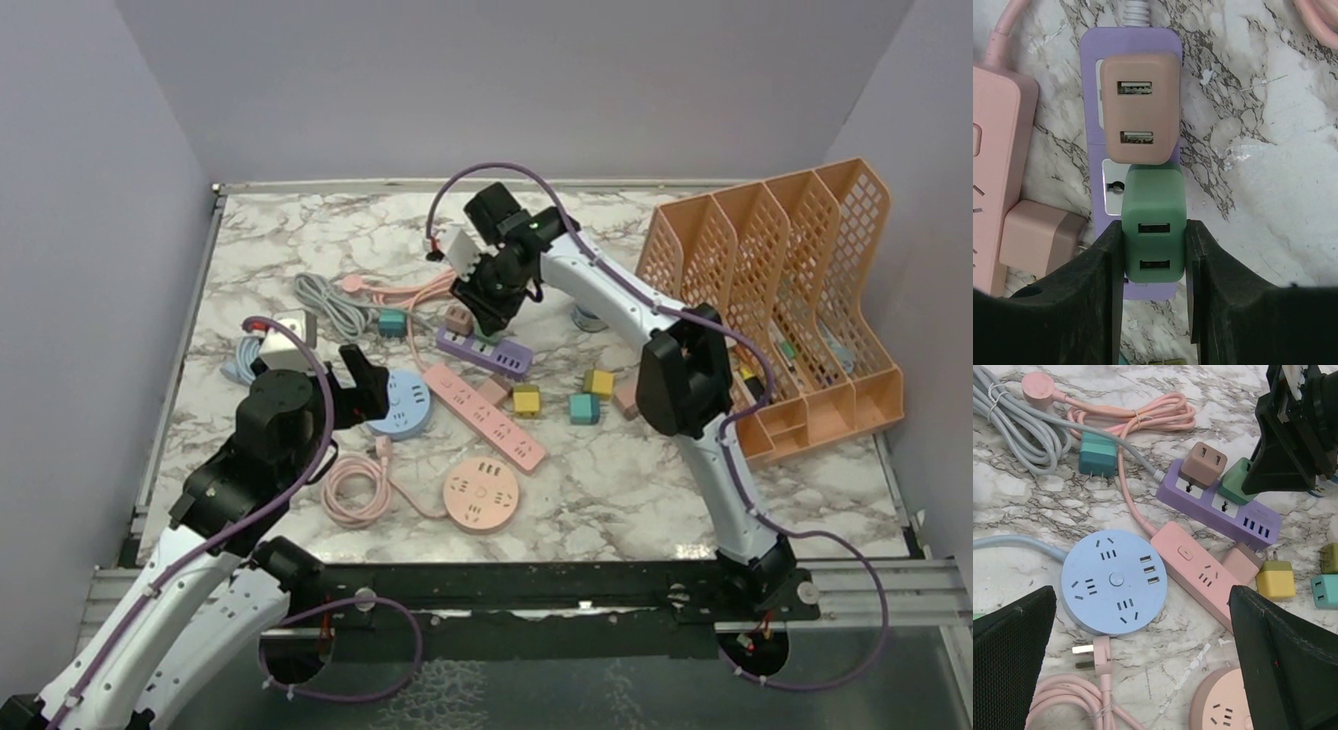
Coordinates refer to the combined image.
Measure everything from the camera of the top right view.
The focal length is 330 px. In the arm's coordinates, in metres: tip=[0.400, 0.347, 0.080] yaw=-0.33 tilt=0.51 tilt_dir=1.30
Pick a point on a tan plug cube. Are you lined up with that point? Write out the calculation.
Tan plug cube: at (1139, 110)
Going straight down, the gripper lands at: (1158, 225)
Gap right in the image ≈ -0.005 m
Gap up in the image ≈ 0.053 m
Image right, in the arm's axes = (cos(yaw), sin(yaw)) = (cos(-0.33), sin(-0.33)) = (0.946, -0.324)
Image up, in the arm's axes = (-sin(yaw), cos(yaw)) = (0.324, 0.946)
Move = gap right × image right + gap up × image up = -0.005 × (0.946, -0.324) + 0.053 × (0.324, 0.946) = (0.012, 0.052) m
Goal = tip + move = (0.400, 0.347) + (0.012, 0.052) = (0.412, 0.399) m
Length of the move = √(0.012² + 0.052²) = 0.053 m
Lined up (within 0.02 m)? 0.053 ≥ 0.02, so no
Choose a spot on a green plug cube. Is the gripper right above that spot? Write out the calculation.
Green plug cube: at (1152, 216)
Going straight down, the gripper lands at: (1158, 225)
Gap right in the image ≈ -0.001 m
Gap up in the image ≈ 0.015 m
Image right, in the arm's axes = (cos(yaw), sin(yaw)) = (cos(-0.33), sin(-0.33)) = (0.946, -0.324)
Image up, in the arm's axes = (-sin(yaw), cos(yaw)) = (0.324, 0.946)
Move = gap right × image right + gap up × image up = -0.001 × (0.946, -0.324) + 0.015 × (0.324, 0.946) = (0.004, 0.015) m
Goal = tip + move = (0.400, 0.347) + (0.004, 0.015) = (0.404, 0.362) m
Length of the move = √(0.004² + 0.015²) = 0.016 m
Lined up (within 0.02 m)? 0.016 < 0.02, so yes
